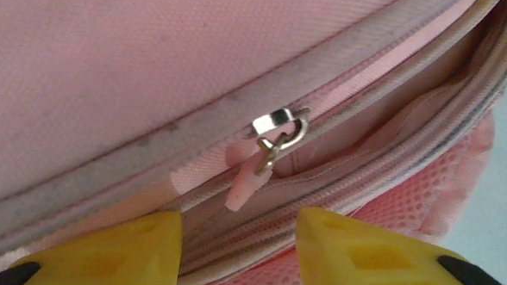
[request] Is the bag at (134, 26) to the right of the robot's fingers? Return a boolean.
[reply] false
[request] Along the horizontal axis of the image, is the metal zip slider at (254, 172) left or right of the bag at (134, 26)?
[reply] right
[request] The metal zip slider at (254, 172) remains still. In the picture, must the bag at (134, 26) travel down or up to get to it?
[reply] down
